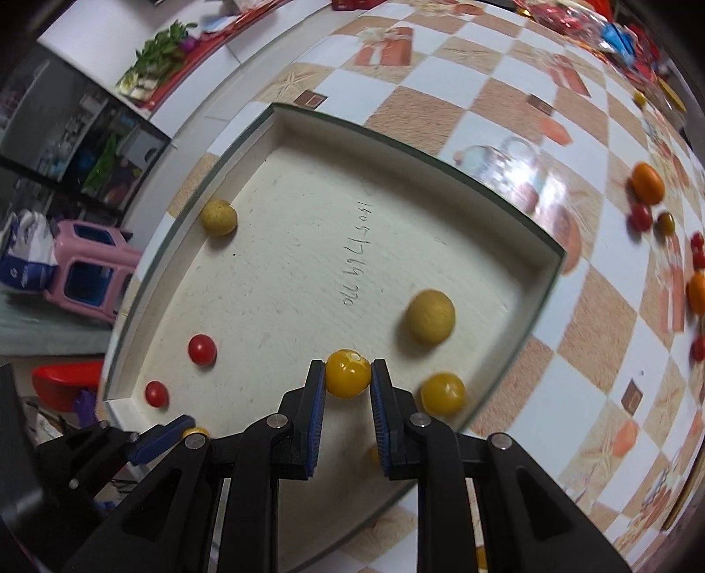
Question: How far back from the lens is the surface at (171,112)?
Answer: 86.8cm.

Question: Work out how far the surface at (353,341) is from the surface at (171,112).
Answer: 145.4cm.

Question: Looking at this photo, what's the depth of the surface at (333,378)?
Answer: 11.0cm.

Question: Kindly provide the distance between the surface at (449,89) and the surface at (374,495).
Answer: 30.2cm.

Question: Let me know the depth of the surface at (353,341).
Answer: 14.9cm.

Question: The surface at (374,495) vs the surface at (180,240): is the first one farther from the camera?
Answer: Nope.

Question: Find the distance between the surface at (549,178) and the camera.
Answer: 13.6cm.

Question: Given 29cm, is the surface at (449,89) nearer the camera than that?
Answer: Yep.

